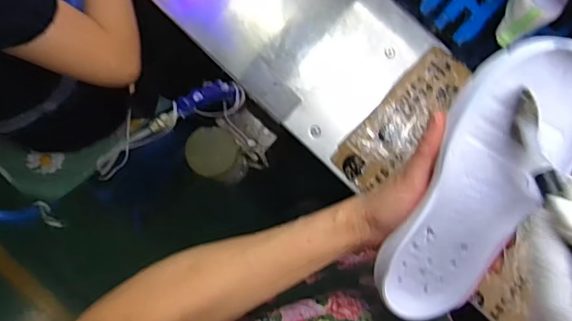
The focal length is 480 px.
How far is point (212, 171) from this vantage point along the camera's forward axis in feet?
2.420

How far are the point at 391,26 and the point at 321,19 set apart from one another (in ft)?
0.330

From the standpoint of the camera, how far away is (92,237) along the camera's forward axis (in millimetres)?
1360

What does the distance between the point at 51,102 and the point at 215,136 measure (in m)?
0.263

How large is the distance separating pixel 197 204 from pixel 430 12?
87.0 centimetres

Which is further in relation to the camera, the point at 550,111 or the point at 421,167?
the point at 421,167

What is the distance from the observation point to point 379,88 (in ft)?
2.249

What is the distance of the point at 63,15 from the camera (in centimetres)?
61.0

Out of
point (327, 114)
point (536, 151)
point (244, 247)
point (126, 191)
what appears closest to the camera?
point (536, 151)

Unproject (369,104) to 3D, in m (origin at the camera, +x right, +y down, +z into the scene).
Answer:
(0.121, -0.077, 0.684)

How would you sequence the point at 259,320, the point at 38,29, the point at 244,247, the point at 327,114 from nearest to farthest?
1. the point at 244,247
2. the point at 259,320
3. the point at 38,29
4. the point at 327,114

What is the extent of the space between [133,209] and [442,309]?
1.116 metres

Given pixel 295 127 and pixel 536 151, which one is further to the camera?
pixel 295 127

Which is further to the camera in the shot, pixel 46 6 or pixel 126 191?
pixel 126 191

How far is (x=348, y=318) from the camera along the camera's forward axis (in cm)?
42.7

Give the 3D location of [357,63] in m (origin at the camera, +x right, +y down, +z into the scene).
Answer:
(0.105, -0.137, 0.700)

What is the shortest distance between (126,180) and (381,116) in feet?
2.848

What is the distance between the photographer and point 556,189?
0.290 m

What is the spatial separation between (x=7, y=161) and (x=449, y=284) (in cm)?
88.6

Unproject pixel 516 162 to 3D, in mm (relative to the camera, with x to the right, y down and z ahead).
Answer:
(167, 2, 335)

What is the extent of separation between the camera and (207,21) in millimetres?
749

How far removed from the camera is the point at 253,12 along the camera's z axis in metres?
0.740

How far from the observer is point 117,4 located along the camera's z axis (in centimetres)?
68.6
